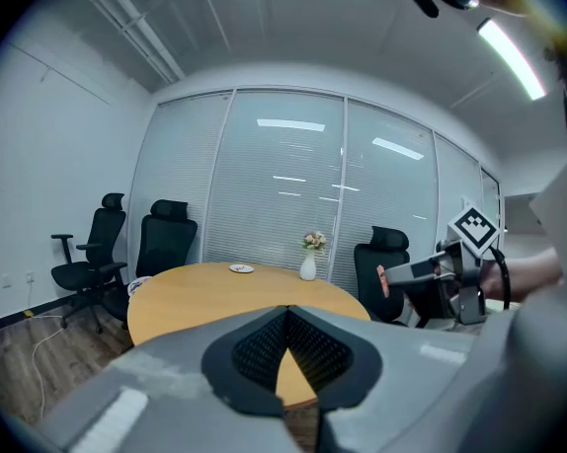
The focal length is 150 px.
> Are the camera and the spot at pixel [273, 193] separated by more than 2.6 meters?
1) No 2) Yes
1) No
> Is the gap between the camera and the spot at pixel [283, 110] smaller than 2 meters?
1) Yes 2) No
1) Yes
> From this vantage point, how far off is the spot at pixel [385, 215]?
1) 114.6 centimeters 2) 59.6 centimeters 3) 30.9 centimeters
1) 114.6 centimeters
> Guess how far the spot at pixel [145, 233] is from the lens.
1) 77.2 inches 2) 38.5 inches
2) 38.5 inches
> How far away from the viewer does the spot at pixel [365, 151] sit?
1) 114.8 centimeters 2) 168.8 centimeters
1) 114.8 centimeters
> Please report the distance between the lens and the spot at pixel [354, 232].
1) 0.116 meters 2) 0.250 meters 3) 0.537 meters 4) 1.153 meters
4) 1.153 meters
